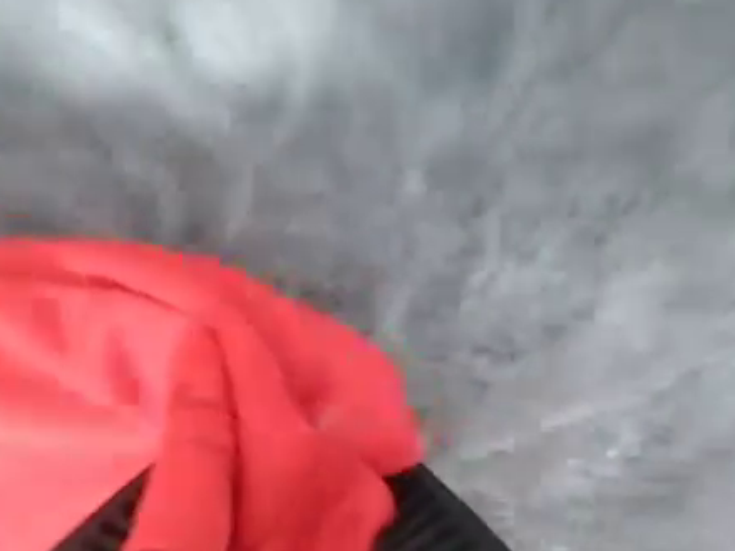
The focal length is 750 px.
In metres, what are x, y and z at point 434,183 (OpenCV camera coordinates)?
(0.011, -0.015, 0.128)

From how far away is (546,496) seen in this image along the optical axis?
0.17 m

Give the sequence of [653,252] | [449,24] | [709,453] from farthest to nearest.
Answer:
[709,453] → [653,252] → [449,24]

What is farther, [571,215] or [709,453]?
[709,453]

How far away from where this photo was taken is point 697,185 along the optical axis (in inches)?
4.99

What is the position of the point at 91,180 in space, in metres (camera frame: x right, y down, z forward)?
(-0.047, -0.016, 0.129)

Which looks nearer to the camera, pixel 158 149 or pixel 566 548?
pixel 158 149

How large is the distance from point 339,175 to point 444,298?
31mm

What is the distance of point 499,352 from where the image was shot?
0.15 m

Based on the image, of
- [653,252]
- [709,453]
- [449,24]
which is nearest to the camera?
[449,24]

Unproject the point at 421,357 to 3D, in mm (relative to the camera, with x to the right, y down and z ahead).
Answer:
(11, 16, 148)

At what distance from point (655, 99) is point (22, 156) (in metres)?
0.10

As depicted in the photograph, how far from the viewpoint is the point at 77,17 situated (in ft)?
0.37

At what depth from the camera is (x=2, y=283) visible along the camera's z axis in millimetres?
122

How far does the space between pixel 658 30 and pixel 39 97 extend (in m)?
0.10

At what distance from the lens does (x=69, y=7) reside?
113 millimetres

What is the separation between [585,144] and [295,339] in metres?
0.06

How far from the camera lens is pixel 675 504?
0.17 m

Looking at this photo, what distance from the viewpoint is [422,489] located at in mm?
111

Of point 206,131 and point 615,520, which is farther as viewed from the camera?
point 615,520

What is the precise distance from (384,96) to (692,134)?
4.9 centimetres

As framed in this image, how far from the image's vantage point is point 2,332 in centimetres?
12.3

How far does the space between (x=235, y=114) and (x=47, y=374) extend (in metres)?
0.05
